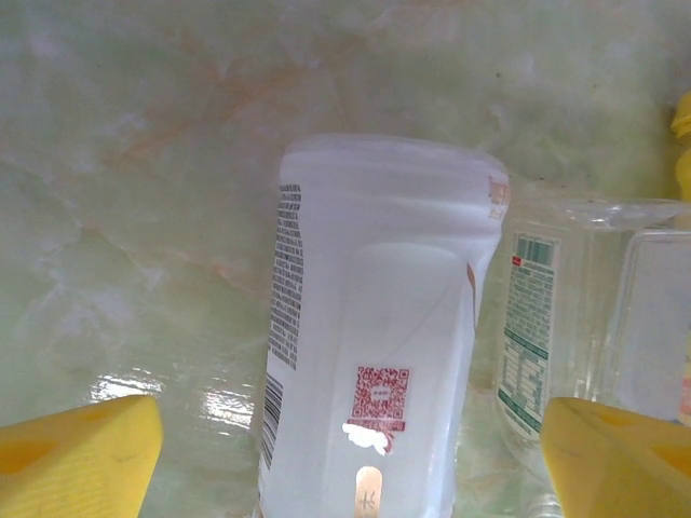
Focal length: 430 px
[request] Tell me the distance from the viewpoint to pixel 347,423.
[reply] 4.4 in
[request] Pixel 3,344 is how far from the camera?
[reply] 5.7 in
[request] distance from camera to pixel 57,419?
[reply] 2.9 in
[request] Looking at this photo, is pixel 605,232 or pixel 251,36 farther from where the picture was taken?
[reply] pixel 605,232
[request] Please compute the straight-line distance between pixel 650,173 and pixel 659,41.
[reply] 2.2 in
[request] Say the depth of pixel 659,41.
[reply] 7.3 in
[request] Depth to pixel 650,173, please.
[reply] 7.7 in
